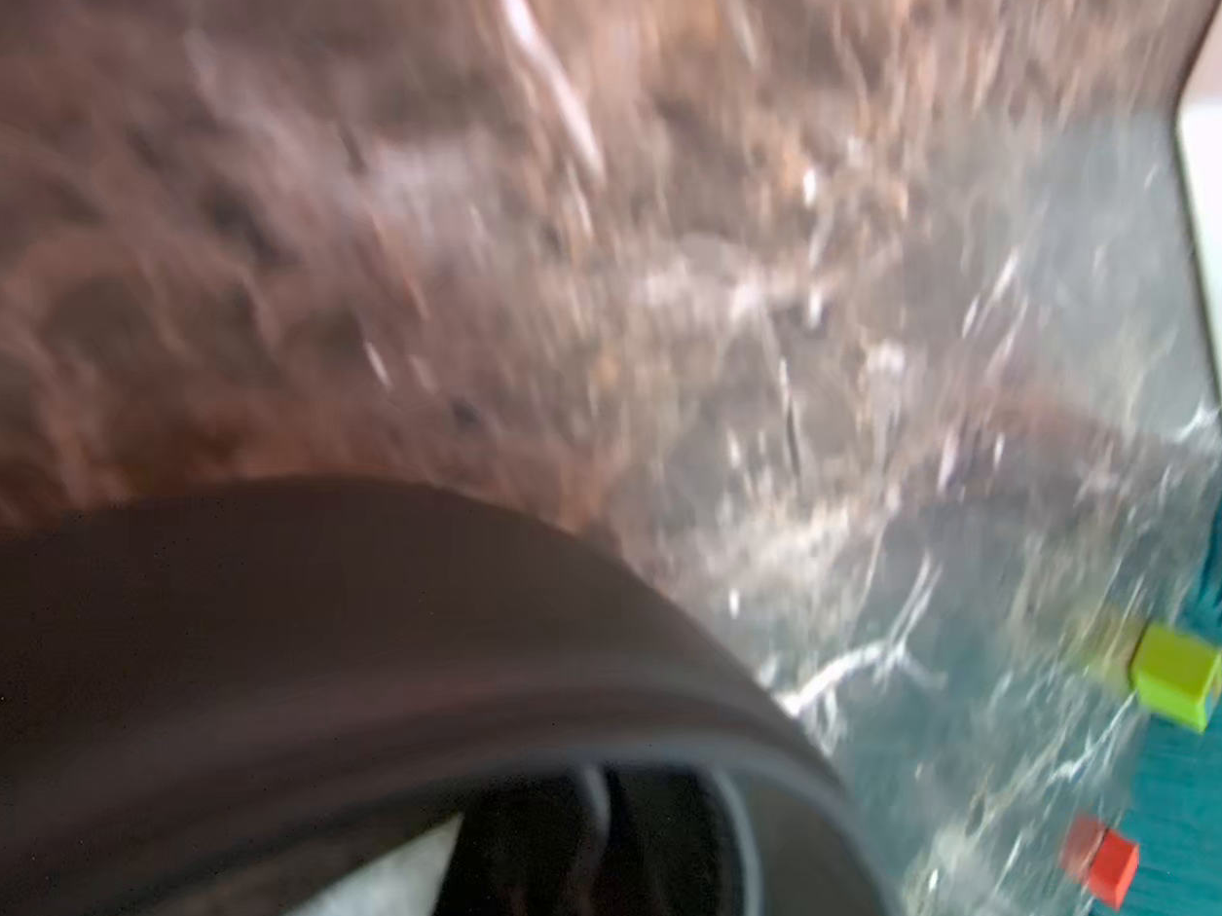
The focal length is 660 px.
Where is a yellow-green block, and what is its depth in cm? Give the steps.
Location: (1178, 667)
Edge pixels: (1159, 714), (1194, 636)
Size in the image = sqrt((1194 - 1159)^2 + (714 - 636)^2) = 85 px
Real size ≈ 4.2 cm
Depth = focal length * real size / size in the image = 660 * 4.2 / 85 = 32.6 cm
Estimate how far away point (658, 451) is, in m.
0.100
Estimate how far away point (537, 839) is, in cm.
8.5
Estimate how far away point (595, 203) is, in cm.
8.4
